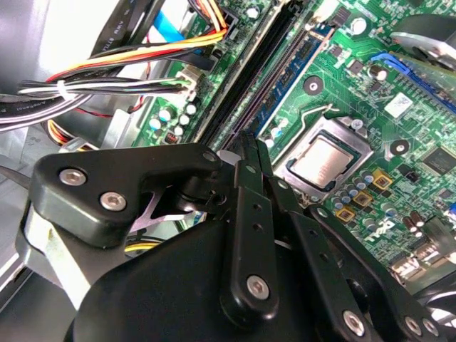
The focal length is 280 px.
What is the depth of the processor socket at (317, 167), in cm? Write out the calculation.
True size ≈ 3.2 cm
Edges: (306, 180), (337, 146)
Apparent size = √((337 − 306)² + (180 − 146)²) = 46 px
Depth = focal length × true size ÷ apparent size = 280 × 3.2 ÷ 46 = 19.5 cm
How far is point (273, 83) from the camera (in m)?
0.174
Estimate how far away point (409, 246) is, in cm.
23.4
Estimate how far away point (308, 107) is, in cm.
18.1
